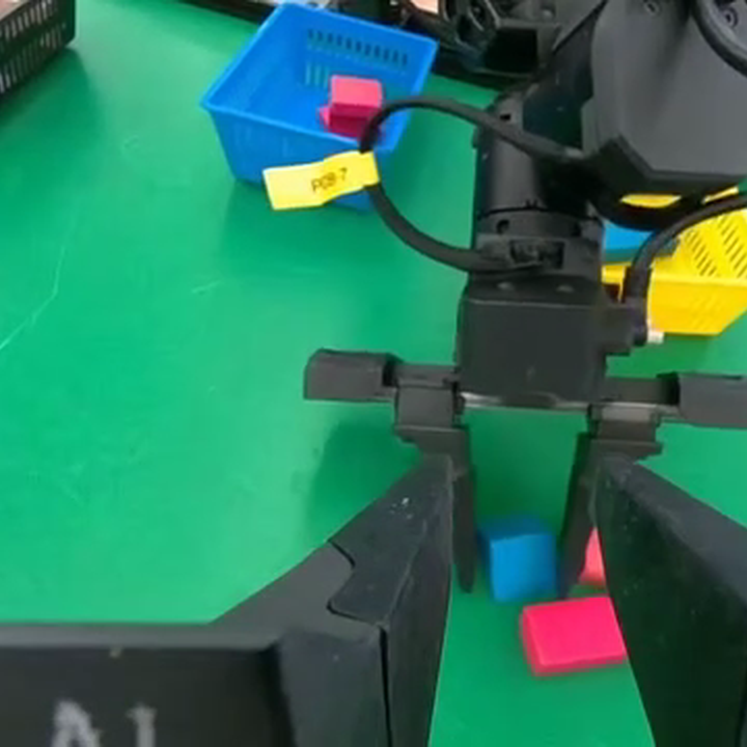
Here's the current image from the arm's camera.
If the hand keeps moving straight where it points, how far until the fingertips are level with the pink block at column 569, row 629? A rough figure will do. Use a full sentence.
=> The fingertips would draw level with the pink block at column 569, row 629 after a forward move of 13 centimetres.
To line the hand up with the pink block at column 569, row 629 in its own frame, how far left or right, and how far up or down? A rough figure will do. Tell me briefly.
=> It's 3 centimetres to the right and 14 centimetres down.
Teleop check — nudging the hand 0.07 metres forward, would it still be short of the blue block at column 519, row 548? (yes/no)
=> Yes
